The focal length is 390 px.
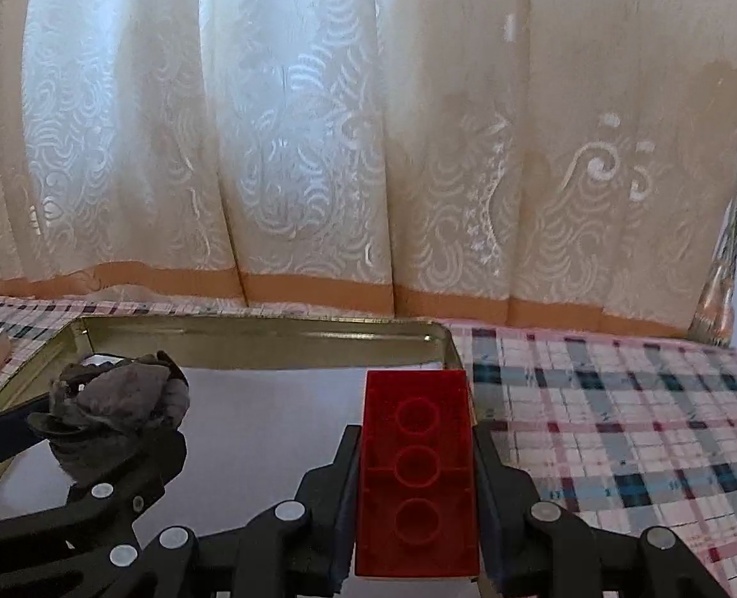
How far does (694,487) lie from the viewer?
0.156m

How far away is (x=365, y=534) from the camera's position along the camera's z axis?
0.089 metres

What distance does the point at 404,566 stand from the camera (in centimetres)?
8.2

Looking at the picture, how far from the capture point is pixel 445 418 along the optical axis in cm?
10.9

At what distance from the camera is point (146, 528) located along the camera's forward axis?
0.148 metres

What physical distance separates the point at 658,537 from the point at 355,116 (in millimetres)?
296

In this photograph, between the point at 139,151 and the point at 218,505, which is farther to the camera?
the point at 139,151

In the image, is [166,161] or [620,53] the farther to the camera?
[166,161]

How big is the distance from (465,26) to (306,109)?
13.4 centimetres

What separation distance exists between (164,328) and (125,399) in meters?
0.156

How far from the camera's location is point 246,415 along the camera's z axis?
0.741ft

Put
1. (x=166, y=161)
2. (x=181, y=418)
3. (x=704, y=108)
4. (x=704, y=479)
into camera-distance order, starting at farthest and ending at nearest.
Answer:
(x=166, y=161), (x=704, y=108), (x=704, y=479), (x=181, y=418)

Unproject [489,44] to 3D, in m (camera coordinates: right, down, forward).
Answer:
(0.081, -0.189, 0.231)

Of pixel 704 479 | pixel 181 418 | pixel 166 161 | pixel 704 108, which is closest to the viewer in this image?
pixel 181 418

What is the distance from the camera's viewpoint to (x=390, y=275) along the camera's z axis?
1.119 ft

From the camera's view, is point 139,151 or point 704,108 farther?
point 139,151

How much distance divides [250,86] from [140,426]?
269mm

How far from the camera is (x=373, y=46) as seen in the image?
0.247 m

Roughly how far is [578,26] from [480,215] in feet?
0.577

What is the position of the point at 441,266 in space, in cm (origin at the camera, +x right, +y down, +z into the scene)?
(6.1, -2.8, 32.7)

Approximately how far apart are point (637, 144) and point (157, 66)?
397mm

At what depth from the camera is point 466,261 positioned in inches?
12.59

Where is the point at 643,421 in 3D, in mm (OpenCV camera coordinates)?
(192, 84, 216)
